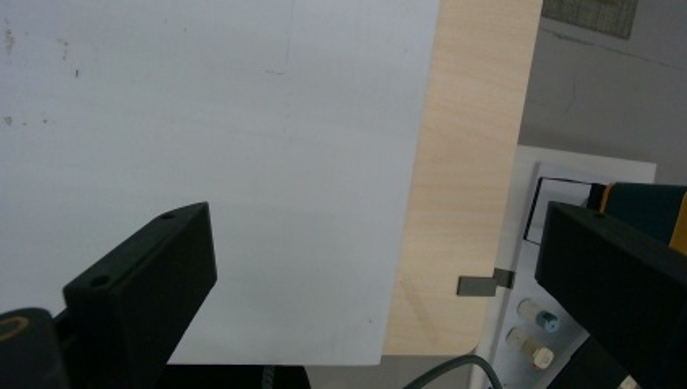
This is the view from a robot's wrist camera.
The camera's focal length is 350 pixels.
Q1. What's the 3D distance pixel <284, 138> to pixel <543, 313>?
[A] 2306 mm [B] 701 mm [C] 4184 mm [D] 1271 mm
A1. D

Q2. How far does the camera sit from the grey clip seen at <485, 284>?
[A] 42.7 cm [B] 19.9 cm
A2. A

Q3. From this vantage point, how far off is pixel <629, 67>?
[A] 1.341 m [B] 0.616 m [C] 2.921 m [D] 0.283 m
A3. A

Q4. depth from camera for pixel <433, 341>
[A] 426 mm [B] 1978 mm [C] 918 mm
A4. A

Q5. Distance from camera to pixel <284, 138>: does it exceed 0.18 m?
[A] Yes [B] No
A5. A

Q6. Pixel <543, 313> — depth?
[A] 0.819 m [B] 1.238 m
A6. B

